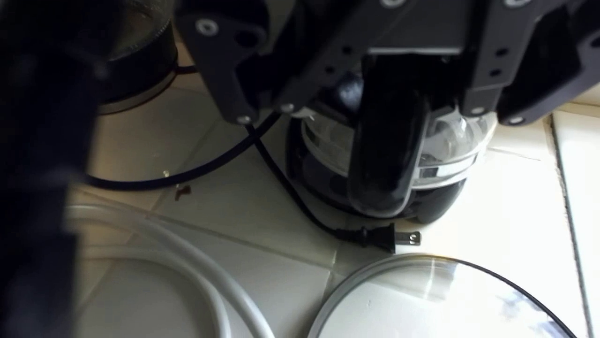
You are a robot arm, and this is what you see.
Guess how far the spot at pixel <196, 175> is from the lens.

36.8 cm

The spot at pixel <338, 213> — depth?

33.7 cm

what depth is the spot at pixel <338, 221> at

33.3 cm

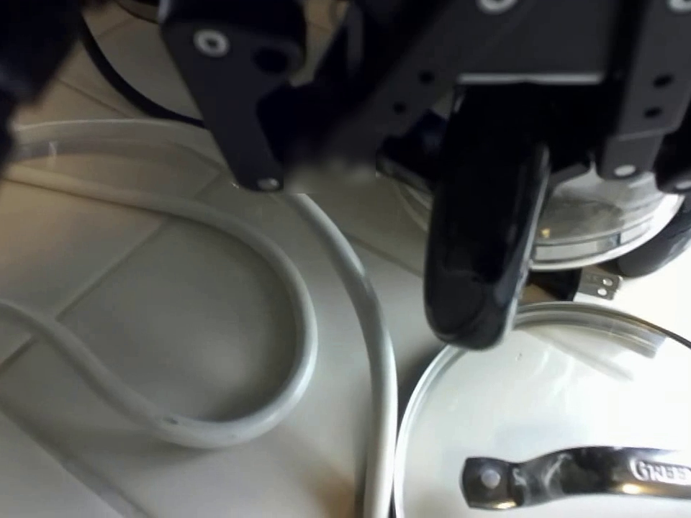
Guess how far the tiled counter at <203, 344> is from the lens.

31.2 cm

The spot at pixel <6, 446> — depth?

28.0 cm

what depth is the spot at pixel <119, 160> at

39.0 cm

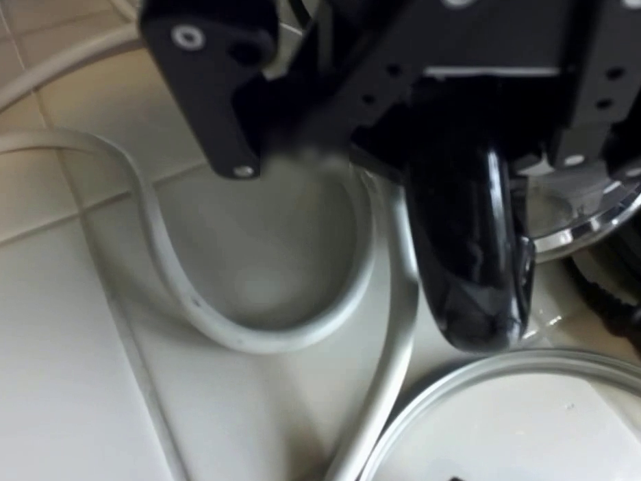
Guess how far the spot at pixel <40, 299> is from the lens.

22.9 cm

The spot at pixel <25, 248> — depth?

24.0 cm

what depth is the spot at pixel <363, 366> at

22.4 cm

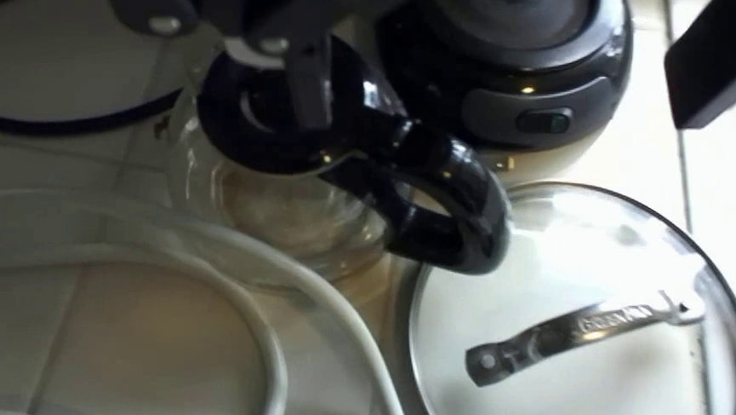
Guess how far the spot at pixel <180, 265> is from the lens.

30.3 cm

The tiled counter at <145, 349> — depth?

29.4 cm

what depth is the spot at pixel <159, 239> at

30.9 cm

